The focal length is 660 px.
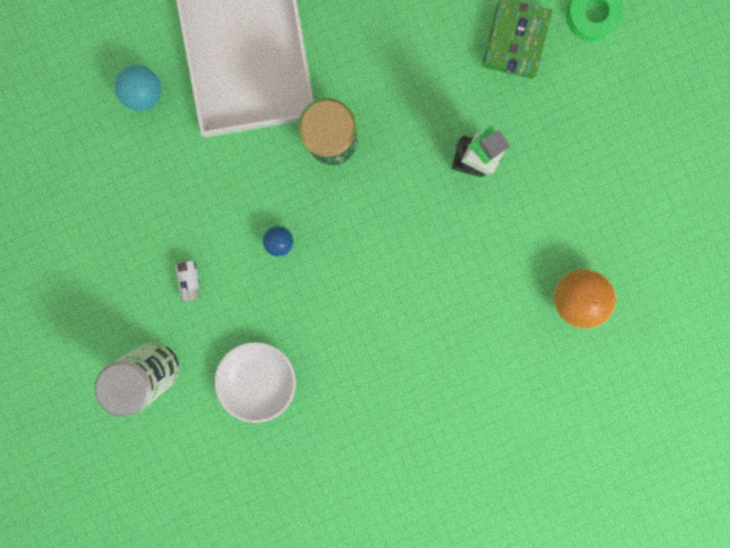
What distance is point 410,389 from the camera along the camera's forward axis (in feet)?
2.89

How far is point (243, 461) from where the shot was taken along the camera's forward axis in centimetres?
89.0

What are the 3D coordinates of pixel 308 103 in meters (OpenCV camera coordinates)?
(-0.074, -0.223, 0.849)

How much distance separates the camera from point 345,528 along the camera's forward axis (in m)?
0.90

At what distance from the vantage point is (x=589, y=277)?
812mm

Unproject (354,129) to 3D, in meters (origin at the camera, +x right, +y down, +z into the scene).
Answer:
(-0.012, -0.163, 0.736)

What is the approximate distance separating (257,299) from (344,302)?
115mm

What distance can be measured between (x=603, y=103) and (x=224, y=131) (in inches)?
19.42

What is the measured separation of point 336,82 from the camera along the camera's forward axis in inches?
33.44

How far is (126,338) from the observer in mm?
876

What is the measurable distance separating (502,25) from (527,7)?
39mm

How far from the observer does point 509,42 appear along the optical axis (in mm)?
820

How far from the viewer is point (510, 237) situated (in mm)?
866

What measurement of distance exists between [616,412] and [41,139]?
844mm

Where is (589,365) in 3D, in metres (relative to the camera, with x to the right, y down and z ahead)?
(0.300, 0.122, 0.879)

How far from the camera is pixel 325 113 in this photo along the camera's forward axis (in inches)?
28.84
